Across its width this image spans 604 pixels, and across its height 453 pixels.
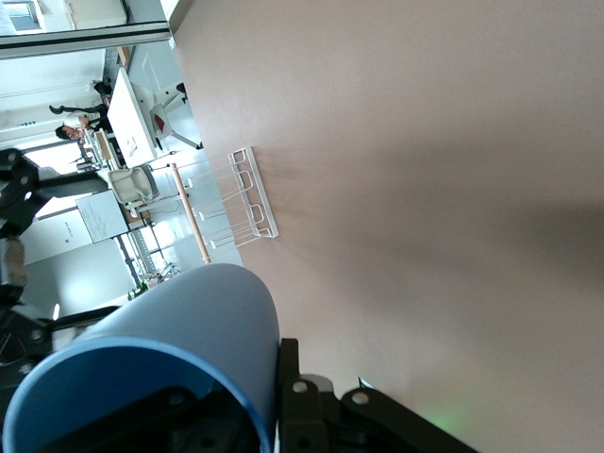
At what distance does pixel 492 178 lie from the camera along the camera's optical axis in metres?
0.378

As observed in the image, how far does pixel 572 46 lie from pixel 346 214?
388mm

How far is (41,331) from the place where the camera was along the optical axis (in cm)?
23.7

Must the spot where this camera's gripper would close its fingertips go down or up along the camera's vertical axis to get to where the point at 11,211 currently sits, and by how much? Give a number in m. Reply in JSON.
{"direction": "up", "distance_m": 0.073}

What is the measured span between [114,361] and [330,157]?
1.678ft

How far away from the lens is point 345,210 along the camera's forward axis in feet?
2.053

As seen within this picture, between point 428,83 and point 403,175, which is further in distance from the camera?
point 403,175

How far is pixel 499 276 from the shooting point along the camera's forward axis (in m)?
0.411

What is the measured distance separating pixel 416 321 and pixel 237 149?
620mm

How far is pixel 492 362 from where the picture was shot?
464 millimetres

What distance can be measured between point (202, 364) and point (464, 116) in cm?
37.6

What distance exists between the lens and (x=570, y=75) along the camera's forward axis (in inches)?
11.43

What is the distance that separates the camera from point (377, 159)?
513 millimetres

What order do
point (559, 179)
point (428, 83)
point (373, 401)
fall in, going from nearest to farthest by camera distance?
point (373, 401)
point (559, 179)
point (428, 83)

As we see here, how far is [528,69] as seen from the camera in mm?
314

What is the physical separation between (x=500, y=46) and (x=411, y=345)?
44.9 cm

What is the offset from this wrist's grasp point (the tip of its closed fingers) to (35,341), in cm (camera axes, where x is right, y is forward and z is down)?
(-16.3, 7.0, 1.3)

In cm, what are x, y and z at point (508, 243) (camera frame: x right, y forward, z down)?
(21.7, 38.7, 1.6)

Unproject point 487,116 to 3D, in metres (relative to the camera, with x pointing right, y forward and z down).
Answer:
(0.181, 0.359, -0.110)

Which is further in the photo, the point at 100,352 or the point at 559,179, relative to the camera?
the point at 559,179

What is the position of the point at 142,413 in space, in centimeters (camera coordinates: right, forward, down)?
(-4.6, 10.3, 5.3)

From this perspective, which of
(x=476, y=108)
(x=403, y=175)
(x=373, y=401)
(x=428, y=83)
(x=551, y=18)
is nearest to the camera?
(x=373, y=401)

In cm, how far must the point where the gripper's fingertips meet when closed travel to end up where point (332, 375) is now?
83.2

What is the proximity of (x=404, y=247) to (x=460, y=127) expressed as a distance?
19.7cm

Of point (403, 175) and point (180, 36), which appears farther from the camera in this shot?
point (180, 36)

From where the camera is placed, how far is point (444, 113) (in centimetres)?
39.9

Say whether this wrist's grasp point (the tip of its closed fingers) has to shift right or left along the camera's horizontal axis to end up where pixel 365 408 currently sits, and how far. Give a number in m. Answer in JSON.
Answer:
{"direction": "right", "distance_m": 0.029}
